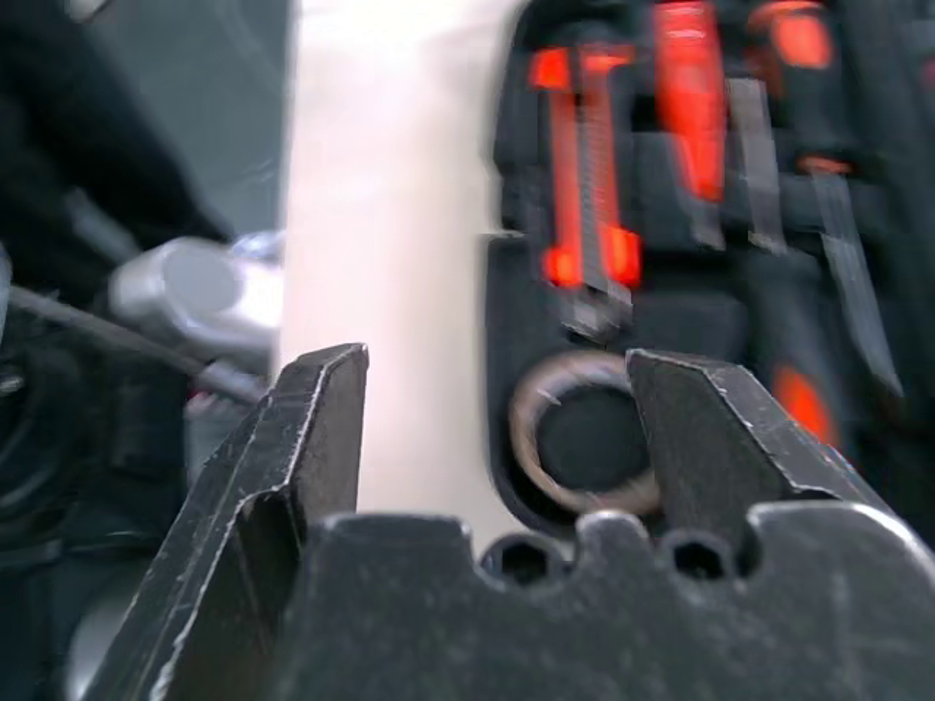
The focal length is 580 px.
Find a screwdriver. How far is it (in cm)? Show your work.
Pixel: (690, 73)
Opposite edges: (663, 126), (723, 124)
Apparent size = √((723 − 663)² + (126 − 124)²) = 60 px
Physical size ≈ 2.1 cm
Depth = focal length × physical size ÷ apparent size = 580 × 2.1 ÷ 60 = 20.3 cm
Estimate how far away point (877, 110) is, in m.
0.196
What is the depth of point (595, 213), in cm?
20.9
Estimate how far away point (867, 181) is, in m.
0.189
